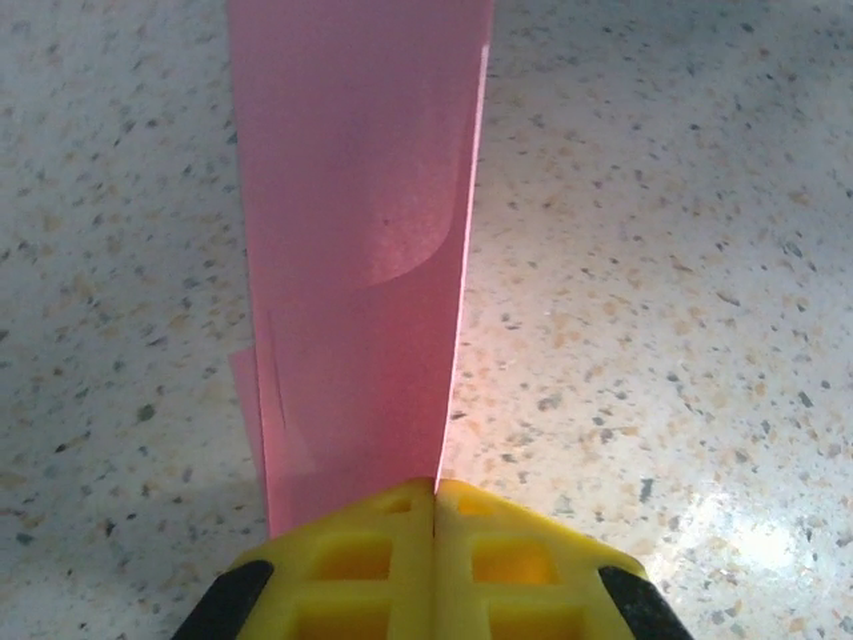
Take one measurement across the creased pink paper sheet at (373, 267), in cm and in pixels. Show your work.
True size ≈ 5.2 cm
Endpoints: (249, 267), (464, 267)
Size in pixels = 464 - 249 = 215 px
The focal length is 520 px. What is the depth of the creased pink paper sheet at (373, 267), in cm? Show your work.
Distance = focal length * true size / size in pixels = 520 * 5.2 / 215 = 12.6 cm
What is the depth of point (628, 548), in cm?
11.2
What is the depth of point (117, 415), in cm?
10.9
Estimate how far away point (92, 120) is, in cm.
13.0
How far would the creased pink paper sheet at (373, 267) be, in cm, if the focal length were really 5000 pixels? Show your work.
Distance = focal length * true size / size in pixels = 5000 * 5.2 / 215 = 120.9 cm
